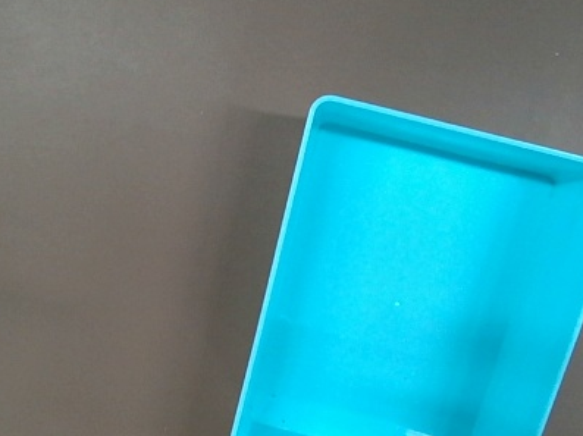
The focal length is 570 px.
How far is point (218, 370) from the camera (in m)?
0.560
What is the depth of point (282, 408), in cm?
56.5
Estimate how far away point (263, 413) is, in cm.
56.7
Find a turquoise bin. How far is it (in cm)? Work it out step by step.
Position in the image: (442, 248)
Opposite edges: (268, 286), (569, 359)
Apparent span = sqrt((569 - 268)^2 + (359 - 286)^2) = 310 px
Physical span: about 26.1 cm
Distance = focal length * physical span / apparent span = 570 * 26.1 / 310 = 48.0 cm
